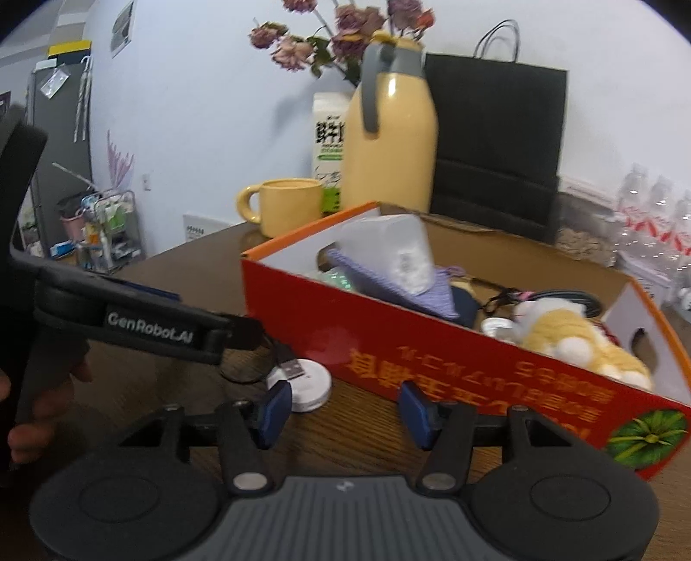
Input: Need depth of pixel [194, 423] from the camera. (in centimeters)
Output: It's 8.3 centimeters away.
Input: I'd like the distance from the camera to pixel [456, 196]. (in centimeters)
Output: Its depth is about 49.3 centimeters.
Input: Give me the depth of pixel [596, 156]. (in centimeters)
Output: 39.9 centimeters, roughly.
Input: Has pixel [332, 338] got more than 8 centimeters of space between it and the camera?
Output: yes
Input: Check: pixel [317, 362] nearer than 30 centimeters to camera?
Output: yes
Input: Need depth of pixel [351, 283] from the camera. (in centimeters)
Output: Roughly 22.0 centimeters.
